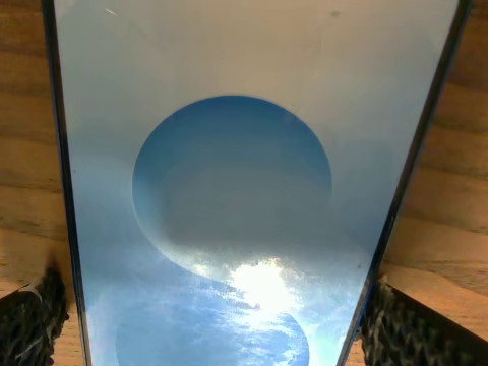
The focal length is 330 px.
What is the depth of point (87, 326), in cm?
9.4
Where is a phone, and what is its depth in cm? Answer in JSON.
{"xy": [244, 106], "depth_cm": 6.7}
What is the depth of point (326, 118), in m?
0.068
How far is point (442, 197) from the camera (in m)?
0.083
